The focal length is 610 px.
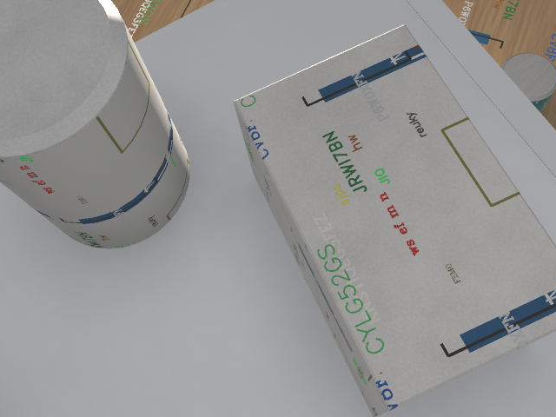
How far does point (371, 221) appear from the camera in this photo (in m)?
0.212

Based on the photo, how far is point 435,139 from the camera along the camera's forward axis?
22.1 cm

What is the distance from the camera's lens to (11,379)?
274 millimetres

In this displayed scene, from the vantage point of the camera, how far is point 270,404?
0.861 ft

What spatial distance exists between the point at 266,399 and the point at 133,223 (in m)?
0.096

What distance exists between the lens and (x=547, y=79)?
2.657 feet

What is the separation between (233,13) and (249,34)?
0.017 metres

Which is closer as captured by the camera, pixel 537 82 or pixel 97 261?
pixel 97 261

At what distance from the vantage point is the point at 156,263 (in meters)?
0.289

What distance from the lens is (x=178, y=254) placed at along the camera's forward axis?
11.40 inches

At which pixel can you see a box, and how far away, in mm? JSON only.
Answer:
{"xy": [403, 221], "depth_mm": 211}

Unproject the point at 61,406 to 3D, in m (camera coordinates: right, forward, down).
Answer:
(-0.097, 0.269, 0.088)

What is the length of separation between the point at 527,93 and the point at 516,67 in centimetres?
4.1

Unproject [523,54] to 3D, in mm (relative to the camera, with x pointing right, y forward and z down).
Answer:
(324, 826, -204)

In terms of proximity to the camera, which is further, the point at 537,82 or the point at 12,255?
the point at 537,82

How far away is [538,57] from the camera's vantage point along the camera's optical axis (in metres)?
0.822

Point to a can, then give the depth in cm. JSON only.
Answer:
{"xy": [59, 115], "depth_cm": 19.3}
